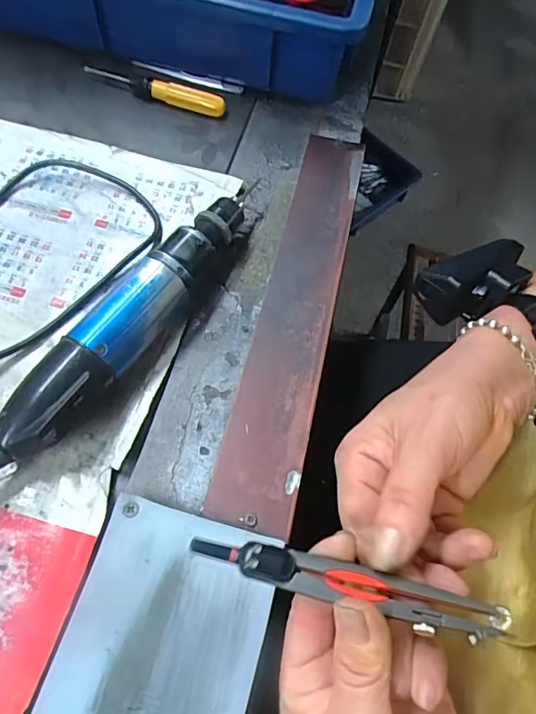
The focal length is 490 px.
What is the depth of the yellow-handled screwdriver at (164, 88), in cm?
42.3
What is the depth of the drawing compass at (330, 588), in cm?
20.1
